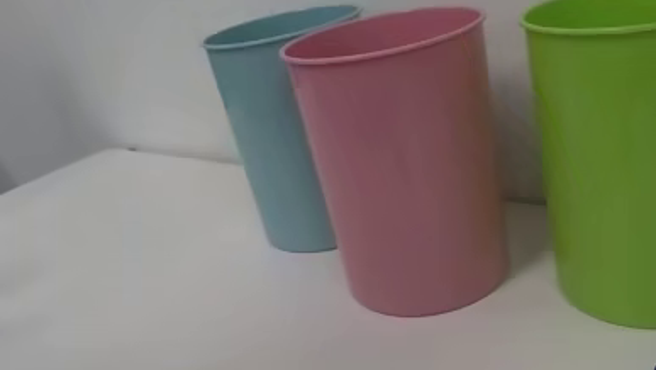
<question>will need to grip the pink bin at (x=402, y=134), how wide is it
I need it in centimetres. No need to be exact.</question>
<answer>About 14 cm</answer>
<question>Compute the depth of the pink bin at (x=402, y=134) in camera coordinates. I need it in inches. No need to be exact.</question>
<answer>About 19 in</answer>
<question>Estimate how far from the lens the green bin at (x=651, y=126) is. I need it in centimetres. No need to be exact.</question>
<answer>About 42 cm</answer>
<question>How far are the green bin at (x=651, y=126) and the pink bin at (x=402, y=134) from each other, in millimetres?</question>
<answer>About 170 mm</answer>
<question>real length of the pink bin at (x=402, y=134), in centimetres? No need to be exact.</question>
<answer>About 27 cm</answer>
